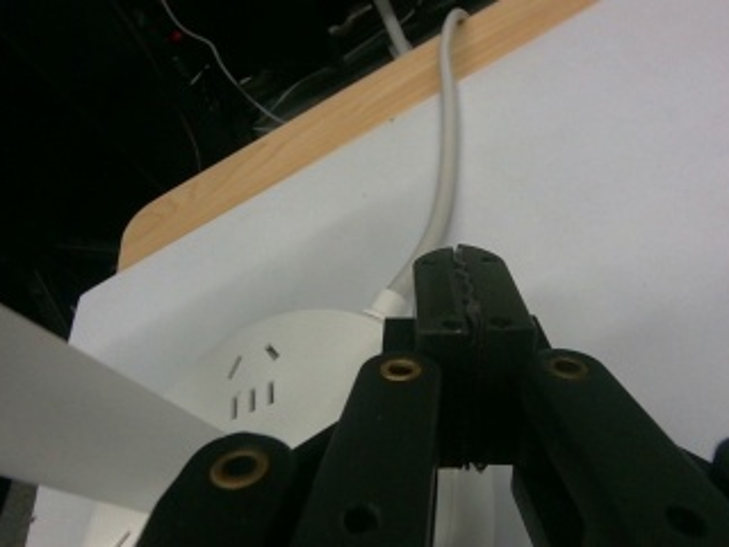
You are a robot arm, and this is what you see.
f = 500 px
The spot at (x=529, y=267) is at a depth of 16.9 cm.
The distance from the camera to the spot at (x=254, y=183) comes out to 32.0 cm.
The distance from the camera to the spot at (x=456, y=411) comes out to 7.6 cm.
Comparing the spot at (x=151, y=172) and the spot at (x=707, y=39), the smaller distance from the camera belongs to the spot at (x=707, y=39).
